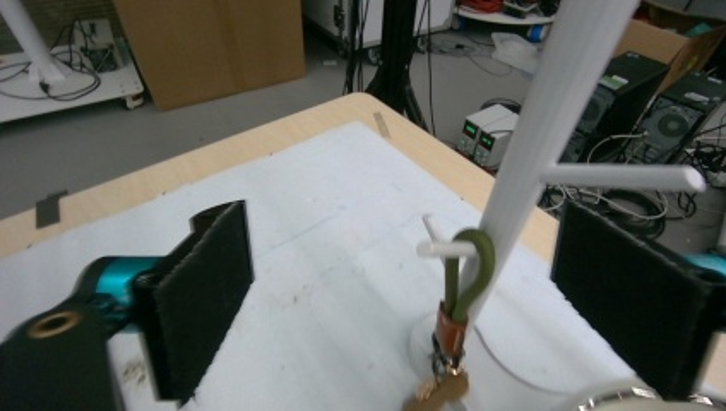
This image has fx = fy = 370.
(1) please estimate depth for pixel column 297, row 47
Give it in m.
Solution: 1.871
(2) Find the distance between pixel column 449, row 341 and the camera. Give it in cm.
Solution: 22.9
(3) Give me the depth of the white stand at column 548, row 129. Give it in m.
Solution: 0.136
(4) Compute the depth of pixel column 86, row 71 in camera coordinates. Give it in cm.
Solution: 174.2
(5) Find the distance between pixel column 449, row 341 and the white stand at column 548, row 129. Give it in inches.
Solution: 5.7
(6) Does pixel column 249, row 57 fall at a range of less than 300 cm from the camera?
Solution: Yes.
